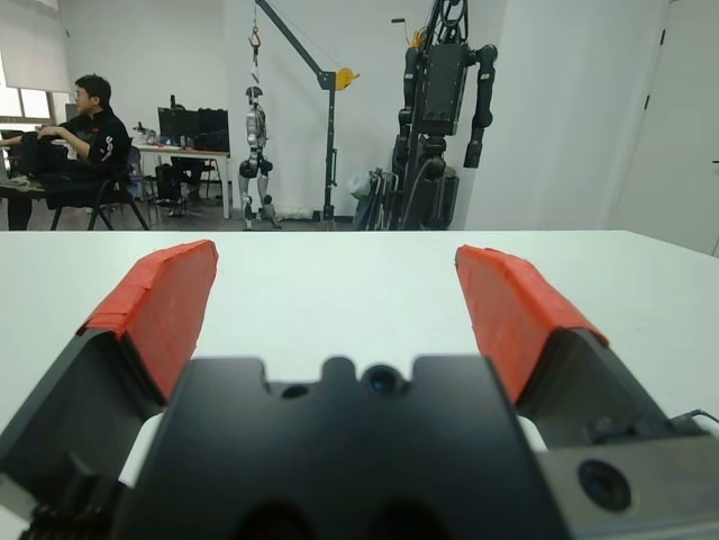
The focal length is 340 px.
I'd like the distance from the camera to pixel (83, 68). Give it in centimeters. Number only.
335.2
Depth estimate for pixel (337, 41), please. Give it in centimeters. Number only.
267.6
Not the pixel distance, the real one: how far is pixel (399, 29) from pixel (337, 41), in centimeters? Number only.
49.5
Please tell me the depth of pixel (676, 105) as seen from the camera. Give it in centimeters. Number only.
201.0
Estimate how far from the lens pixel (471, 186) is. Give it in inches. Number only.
95.2
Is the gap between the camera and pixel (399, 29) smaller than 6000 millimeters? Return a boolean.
true
